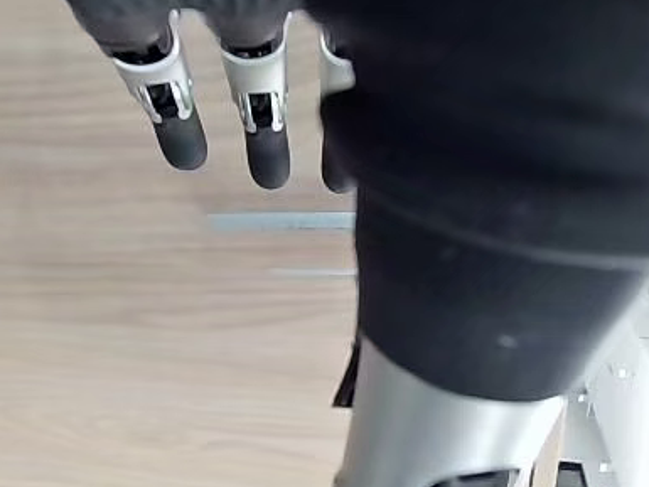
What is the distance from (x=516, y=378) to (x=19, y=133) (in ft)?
1.62

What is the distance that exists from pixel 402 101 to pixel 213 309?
44.2 cm

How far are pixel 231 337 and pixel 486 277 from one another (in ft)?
1.45

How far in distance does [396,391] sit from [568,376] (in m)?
0.03

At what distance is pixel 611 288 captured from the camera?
50 mm

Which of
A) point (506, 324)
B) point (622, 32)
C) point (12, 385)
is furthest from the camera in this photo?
point (12, 385)

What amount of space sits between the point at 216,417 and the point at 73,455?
8.53 inches

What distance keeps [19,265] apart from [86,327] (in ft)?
0.29

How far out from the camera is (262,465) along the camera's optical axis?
530mm

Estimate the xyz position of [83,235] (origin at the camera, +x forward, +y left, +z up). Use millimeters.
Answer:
(475, 221, 7)

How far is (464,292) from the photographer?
0.07 meters

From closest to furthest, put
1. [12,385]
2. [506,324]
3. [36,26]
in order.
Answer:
[506,324] → [36,26] → [12,385]

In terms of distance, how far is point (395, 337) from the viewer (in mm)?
98

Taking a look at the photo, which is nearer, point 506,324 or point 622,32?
point 622,32

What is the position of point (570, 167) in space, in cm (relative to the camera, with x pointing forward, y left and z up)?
(4.7, -2.2, 0.7)

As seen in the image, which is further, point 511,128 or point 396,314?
point 396,314

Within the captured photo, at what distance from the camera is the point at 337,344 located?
0.45 meters

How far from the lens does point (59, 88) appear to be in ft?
1.42

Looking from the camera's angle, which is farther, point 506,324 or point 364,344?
point 364,344

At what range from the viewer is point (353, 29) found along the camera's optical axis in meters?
0.05

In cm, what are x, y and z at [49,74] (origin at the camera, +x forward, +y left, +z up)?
(43.1, 22.3, 13.5)

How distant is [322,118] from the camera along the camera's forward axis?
0.08 meters

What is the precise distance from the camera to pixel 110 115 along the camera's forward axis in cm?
43.0
